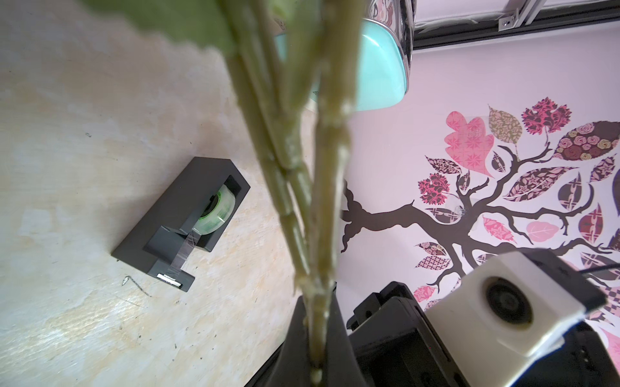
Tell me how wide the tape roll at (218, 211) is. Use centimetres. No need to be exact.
2 centimetres
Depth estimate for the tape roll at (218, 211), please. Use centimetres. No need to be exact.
20 centimetres
